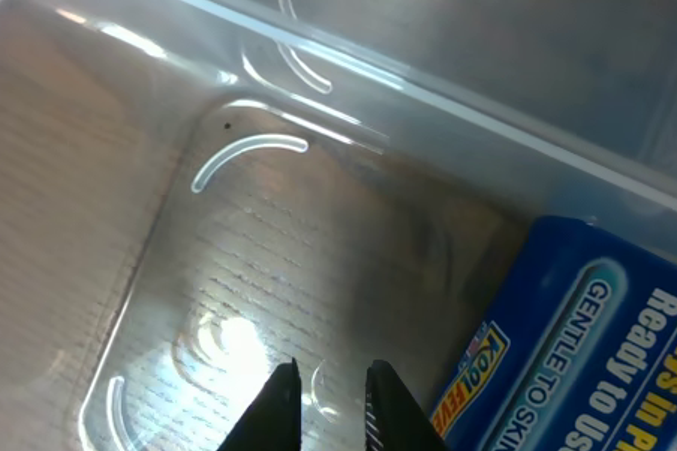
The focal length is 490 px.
[request] Is the blue box at pixel 637,375 still farther away than 30 millimeters along the line the tool tip is pointing?
[reply] no
[request] Can you confirm the jaws are lined up with the blue box at pixel 637,375 to within 40 millimeters?
[reply] no
